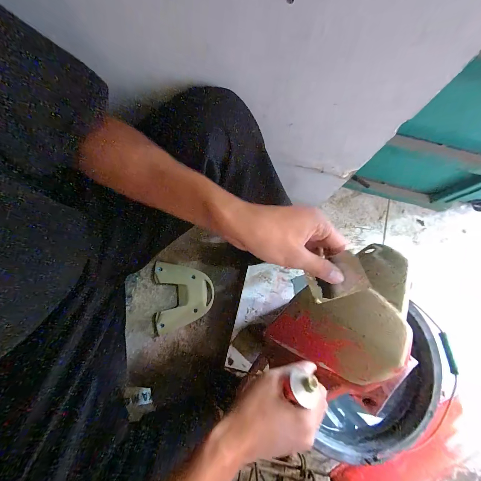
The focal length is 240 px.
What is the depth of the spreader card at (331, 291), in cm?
25.6
